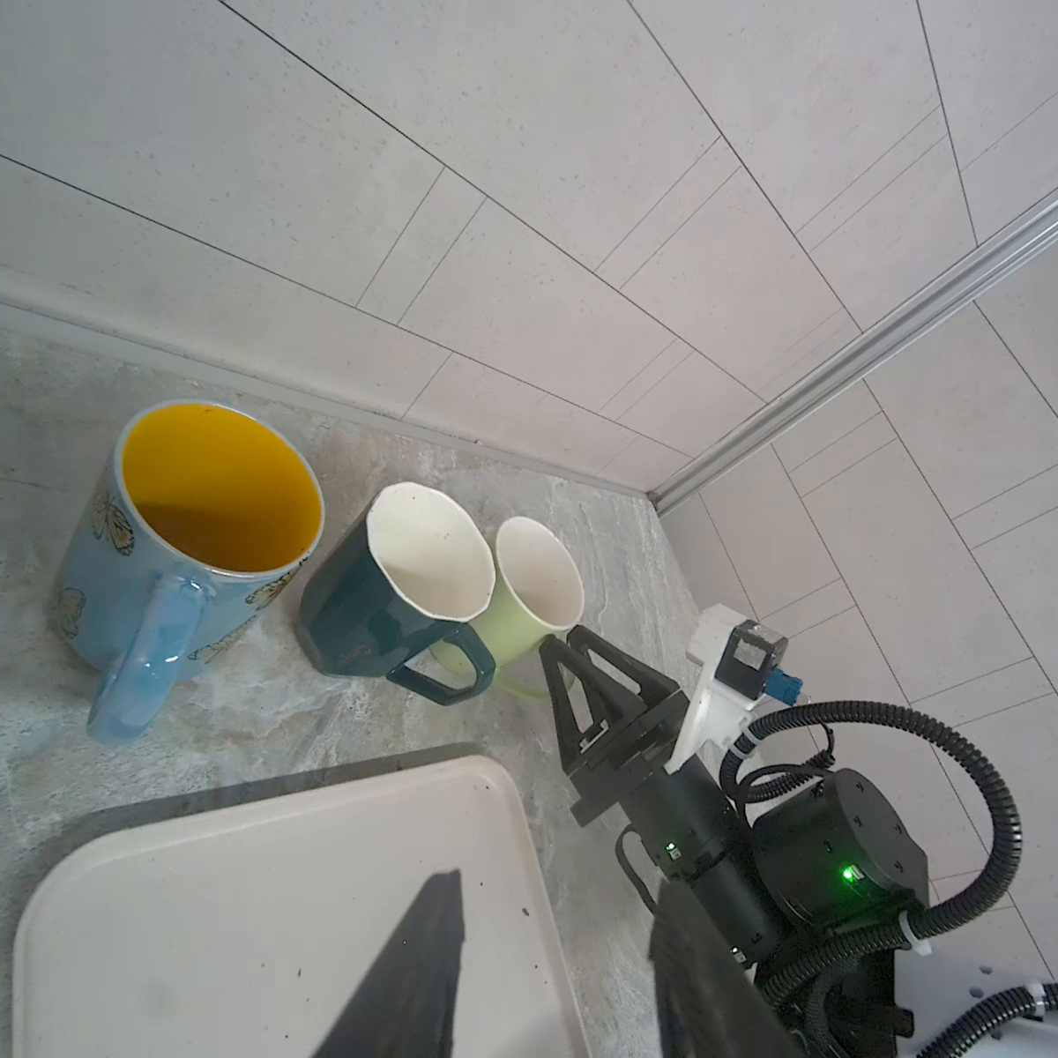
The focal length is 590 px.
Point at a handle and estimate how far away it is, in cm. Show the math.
Location: (136, 689)
Endpoints: (106, 742), (190, 580)
Apparent size = √((190 - 106)² + (742 - 580)²) = 182 px
Physical size ≈ 7.0 cm
Depth = focal length · physical size / apparent size = 590 · 7.0 / 182 = 22.7 cm
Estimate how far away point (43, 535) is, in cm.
30.0
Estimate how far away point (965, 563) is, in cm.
68.3
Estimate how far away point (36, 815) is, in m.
0.251
